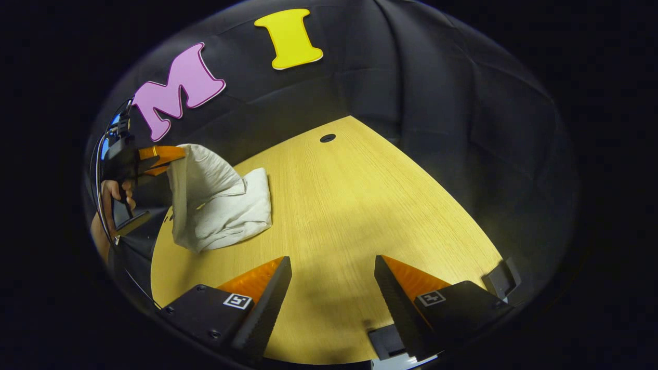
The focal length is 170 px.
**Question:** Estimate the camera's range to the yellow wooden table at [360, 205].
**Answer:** Roughly 0.307 m.

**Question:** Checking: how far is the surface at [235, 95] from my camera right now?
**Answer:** Roughly 0.398 m.

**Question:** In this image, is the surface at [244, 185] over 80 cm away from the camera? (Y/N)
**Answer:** N.

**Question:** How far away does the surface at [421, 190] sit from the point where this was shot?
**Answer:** Roughly 0.284 m.

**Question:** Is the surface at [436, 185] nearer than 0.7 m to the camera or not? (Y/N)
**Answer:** Y.

